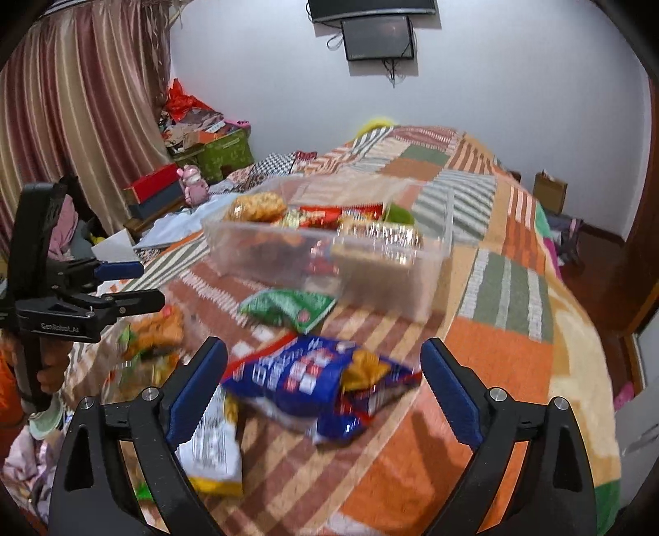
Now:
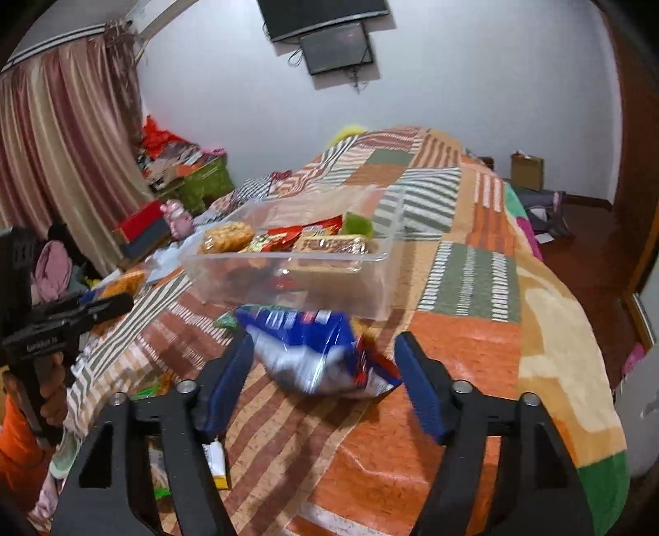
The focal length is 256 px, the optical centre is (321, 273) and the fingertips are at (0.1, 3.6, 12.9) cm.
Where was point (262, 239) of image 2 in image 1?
[298, 215]
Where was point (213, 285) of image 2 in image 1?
[234, 257]
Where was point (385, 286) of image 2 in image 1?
[428, 286]
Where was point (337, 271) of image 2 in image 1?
[388, 262]
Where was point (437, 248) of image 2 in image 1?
[475, 254]
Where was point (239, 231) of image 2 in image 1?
[271, 202]
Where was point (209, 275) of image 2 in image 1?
[232, 246]
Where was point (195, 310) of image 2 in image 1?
[210, 282]
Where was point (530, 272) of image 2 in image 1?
[558, 294]
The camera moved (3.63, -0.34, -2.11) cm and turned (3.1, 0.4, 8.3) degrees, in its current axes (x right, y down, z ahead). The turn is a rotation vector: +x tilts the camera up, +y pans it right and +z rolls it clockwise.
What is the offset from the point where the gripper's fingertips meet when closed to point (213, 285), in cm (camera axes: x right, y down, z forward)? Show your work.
Match in image 1: (234, 257)
Lens distortion: too large to triangulate
Depth ≈ 29.8 cm
Right of the camera ≈ -13.5 cm
Down from the camera ≈ 1.4 cm
Offset = (right, down, depth) - fingertips = (-13.5, 1.4, 29.8) - (0.1, 3.6, 12.9) = (-13.6, -2.2, 16.9) cm
Between the fingers? no
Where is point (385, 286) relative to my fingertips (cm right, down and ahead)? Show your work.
Match in image 1: (428, 286)
Lens distortion: too large to triangulate
Depth ≈ 20.4 cm
Right of the camera = (x - centre x) * depth / focal length = (385 - 321) * 20.4 / 256 = 5.1 cm
Down from the camera = (y - centre y) * depth / focal length = (286 - 273) * 20.4 / 256 = 1.0 cm
Offset = (right, down, depth) - fingertips = (5.1, 1.0, 20.4) - (0.1, 3.6, 12.9) = (5.0, -2.6, 7.5) cm
Between the fingers? no
